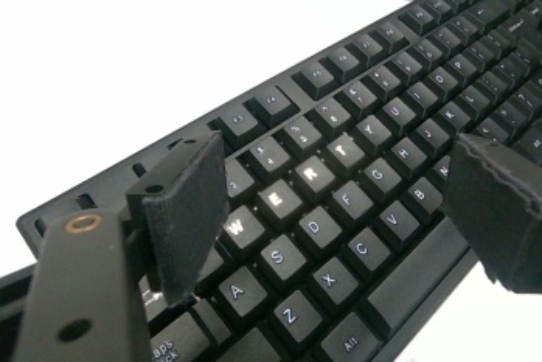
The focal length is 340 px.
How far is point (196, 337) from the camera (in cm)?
11.1
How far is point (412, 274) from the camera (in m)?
0.134
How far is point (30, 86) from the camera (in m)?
0.164
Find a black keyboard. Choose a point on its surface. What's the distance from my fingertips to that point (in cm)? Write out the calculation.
Where the fingertips would meet: pixel (328, 171), depth ≈ 10.8 cm
Black keyboard: pixel (342, 258), depth ≈ 13.4 cm
Ahead = object depth - fingertip depth = 13.4 - 10.8 = 2.6 cm
Right of the fingertips ≈ 0.7 cm
Down from the fingertips ≈ 3.3 cm
Straight-line distance = √(ahead² + right² + down²) = √(2.6² + 0.7² + 3.3²) = 4.3 cm
